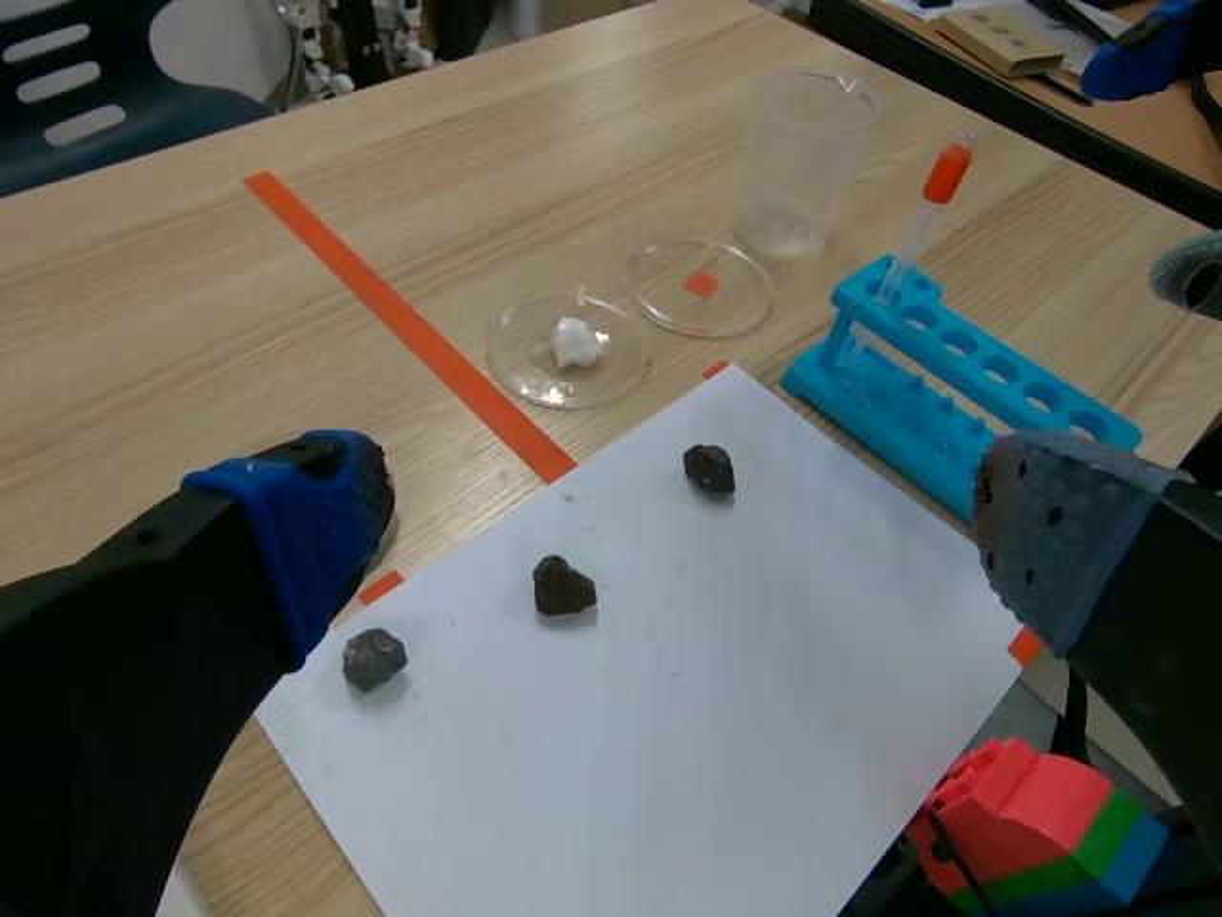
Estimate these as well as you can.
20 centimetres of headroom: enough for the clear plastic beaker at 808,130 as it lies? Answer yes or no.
Yes
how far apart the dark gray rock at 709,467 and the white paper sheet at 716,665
Around 10 centimetres.
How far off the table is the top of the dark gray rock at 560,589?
It reaches 2 centimetres.
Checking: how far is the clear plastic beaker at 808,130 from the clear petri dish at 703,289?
roughly 11 centimetres
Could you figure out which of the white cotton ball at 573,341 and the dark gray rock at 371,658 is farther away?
The white cotton ball is further away.
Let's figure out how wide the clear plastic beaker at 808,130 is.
Roughly 6 centimetres.
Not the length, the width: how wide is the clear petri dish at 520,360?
9 centimetres
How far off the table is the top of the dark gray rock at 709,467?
It reaches 2 centimetres.
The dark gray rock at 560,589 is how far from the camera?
The dark gray rock at 560,589 sits about 32 centimetres away.
